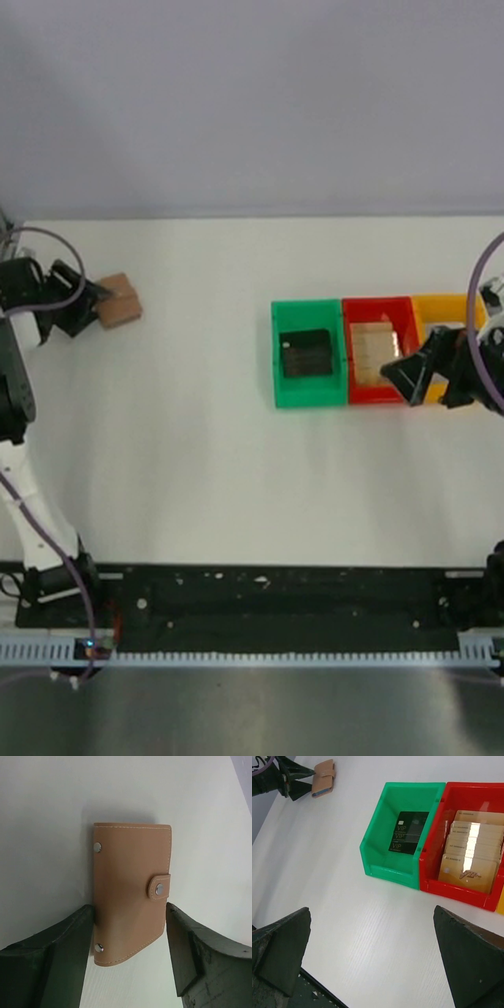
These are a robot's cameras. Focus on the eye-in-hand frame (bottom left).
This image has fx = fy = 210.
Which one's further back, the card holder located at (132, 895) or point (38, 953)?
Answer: card holder located at (132, 895)
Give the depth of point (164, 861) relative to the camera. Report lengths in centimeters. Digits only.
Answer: 17.0
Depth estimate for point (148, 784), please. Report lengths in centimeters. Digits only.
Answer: 16.7
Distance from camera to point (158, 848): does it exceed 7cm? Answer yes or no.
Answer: yes
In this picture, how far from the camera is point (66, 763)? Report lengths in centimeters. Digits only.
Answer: 11.7
